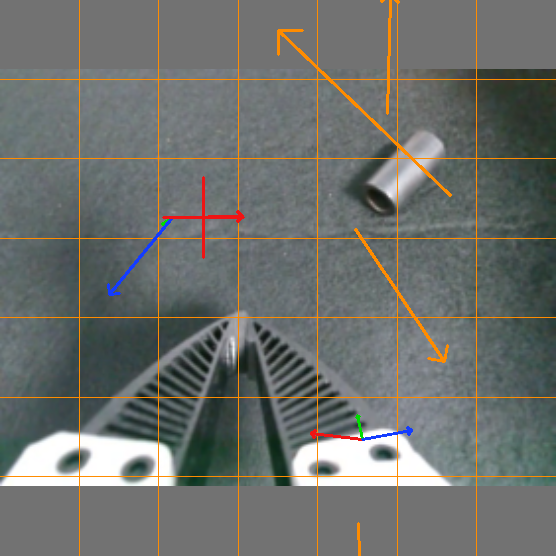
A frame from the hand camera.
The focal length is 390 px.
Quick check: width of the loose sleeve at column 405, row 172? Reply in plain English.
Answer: The loose sleeve at column 405, row 172 has a width of 1.8 centimeters.
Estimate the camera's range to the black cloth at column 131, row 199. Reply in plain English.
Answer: The depth at the black cloth at column 131, row 199 is 18.4 centimeters.
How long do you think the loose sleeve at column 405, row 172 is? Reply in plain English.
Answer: The overall length of the loose sleeve at column 405, row 172 works out to 4.0 centimeters.
